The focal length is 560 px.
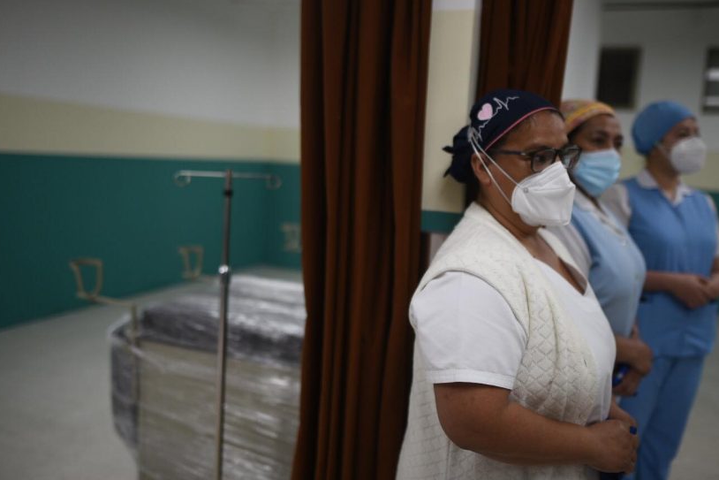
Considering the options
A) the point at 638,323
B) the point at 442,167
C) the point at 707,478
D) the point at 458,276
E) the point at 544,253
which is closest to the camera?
the point at 458,276

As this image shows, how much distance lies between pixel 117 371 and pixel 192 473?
52cm

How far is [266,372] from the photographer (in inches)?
77.0

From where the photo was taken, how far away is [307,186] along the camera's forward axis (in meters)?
1.55

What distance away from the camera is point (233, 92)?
6297 millimetres

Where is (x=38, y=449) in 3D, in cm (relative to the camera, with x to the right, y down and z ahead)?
(-151, 99, 273)

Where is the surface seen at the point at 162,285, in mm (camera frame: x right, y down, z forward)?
(-1939, 453, 5628)

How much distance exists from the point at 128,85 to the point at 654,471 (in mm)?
4927

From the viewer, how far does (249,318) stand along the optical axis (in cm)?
207

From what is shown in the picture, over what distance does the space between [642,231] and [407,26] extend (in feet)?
3.78

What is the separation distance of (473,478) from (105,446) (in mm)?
2335

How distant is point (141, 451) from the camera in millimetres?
2206

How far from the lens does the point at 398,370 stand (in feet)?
4.72

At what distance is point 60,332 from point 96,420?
152 centimetres

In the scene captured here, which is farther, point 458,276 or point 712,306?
point 712,306

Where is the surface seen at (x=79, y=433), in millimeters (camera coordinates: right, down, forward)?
(-1401, 972, 2894)

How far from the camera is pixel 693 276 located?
6.14ft

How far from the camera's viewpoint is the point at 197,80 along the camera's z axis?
5.80 meters

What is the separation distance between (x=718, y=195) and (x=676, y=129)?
434cm

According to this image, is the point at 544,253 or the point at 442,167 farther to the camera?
the point at 442,167

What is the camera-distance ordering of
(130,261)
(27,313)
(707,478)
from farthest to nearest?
(130,261) → (27,313) → (707,478)

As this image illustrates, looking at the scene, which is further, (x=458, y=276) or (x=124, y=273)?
(x=124, y=273)

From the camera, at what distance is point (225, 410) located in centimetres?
204
